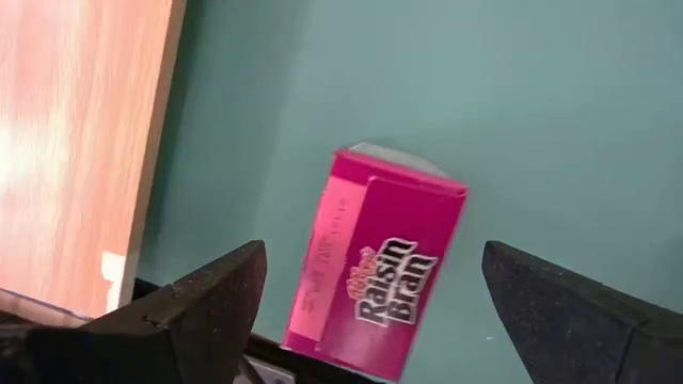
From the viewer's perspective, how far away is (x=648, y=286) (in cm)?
22.7

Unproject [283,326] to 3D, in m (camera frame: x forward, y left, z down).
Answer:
(0.261, 0.046, 0.100)

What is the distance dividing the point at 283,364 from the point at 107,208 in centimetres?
15.1

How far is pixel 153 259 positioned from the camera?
260 millimetres

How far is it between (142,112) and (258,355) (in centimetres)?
17.5

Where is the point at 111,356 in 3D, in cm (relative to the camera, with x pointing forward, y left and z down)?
(4.6, 3.1, 2.2)

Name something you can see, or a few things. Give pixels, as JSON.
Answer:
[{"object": "pink Raisin Bran box", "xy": [379, 281]}]

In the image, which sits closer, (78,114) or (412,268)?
(412,268)

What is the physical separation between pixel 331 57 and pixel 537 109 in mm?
132

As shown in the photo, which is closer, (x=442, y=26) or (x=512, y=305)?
(x=512, y=305)

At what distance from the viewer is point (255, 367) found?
23.7 cm

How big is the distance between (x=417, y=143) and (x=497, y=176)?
0.056 metres

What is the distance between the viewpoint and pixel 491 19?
0.204 meters

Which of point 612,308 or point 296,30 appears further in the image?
point 296,30

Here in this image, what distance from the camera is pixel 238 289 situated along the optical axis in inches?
3.36

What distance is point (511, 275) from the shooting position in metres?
0.091

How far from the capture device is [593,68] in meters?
0.203

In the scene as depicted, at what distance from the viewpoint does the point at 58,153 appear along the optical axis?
0.198m
